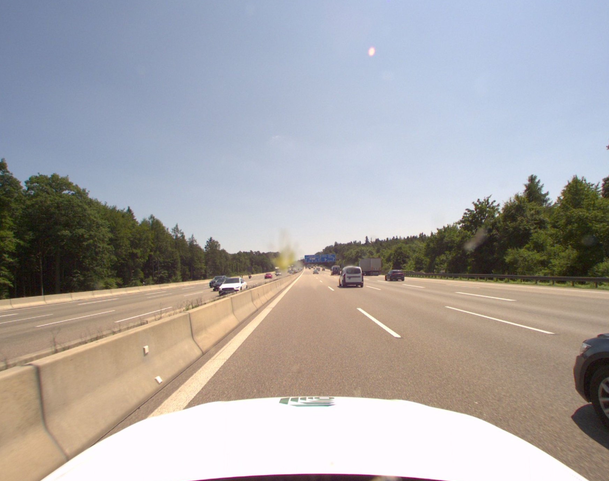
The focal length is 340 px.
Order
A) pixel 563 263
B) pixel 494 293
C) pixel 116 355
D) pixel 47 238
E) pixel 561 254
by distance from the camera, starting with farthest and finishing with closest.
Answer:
pixel 47 238, pixel 561 254, pixel 563 263, pixel 494 293, pixel 116 355

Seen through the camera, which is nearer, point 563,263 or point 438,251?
point 563,263

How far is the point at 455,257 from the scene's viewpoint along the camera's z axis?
177ft

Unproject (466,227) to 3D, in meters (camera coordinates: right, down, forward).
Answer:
(26.80, -1.87, 56.10)

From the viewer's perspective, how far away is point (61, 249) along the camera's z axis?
62.6 m

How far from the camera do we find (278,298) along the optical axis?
18.4 metres

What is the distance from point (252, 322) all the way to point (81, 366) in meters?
7.01

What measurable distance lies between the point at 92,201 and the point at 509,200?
236ft

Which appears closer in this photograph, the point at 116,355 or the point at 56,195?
the point at 116,355

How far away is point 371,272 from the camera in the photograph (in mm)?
74501

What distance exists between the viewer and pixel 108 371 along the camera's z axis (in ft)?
11.6

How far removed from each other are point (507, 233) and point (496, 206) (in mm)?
14340

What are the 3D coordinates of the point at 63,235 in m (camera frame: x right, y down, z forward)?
(-41.47, -0.77, 58.32)

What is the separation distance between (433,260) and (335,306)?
59.3m

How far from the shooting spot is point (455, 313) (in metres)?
11.4

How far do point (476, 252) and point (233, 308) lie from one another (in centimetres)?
4526

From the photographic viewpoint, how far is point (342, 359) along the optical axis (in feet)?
18.4

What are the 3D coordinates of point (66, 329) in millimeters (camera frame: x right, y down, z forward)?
(-9059, 3376, 12603)

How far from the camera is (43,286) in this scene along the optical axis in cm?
7049

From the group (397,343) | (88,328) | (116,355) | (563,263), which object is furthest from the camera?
(563,263)

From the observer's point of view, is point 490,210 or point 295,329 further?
point 490,210

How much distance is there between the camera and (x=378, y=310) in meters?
12.5

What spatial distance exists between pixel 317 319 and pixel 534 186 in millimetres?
58083
